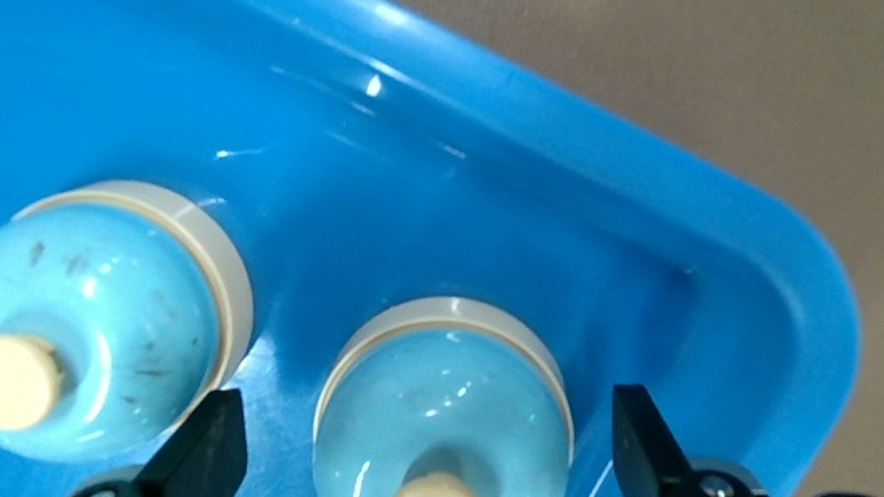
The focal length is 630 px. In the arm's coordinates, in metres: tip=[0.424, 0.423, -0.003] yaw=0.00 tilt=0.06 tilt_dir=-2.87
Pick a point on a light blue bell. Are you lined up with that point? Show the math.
Light blue bell: pixel (442, 434)
Where the gripper would land: (428, 397)
Offset right in the picture ~ 0.008 m
Offset up in the picture ~ 0.010 m (measured parallel to the ground, though from here the point appears below the landing spot)
Picture right, in the arm's axes = (cos(yaw), sin(yaw)) = (cos(0.00), sin(0.00)) = (1.000, 0.000)
Picture up, in the arm's axes = (-sin(yaw), cos(yaw)) = (0.000, 1.000)
Move = offset right * picture right + offset up * picture up = 0.008 * (1.000, 0.000) + 0.010 * (0.000, 1.000) = (0.008, 0.010) m
Target = tip + move = (0.424, 0.423) + (0.008, 0.010) = (0.432, 0.433) m
Distance to move = sqrt(0.008**2 + 0.010**2) = 0.013 m
Lined up (within 0.02 m)? 0.013 < 0.02, so yes
